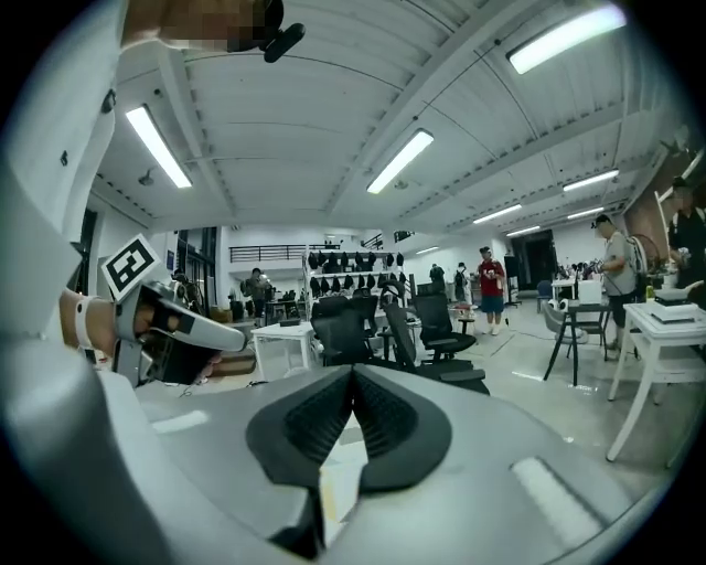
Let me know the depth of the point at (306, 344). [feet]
5.1 ft.

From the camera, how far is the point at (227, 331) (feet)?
0.5 ft.

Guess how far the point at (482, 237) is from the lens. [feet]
13.2 ft.

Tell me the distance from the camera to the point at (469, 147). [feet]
5.4 ft.

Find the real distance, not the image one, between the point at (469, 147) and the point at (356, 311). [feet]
8.9 ft.

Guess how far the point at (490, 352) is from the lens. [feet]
6.4 ft.

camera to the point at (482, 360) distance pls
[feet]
6.0 ft.

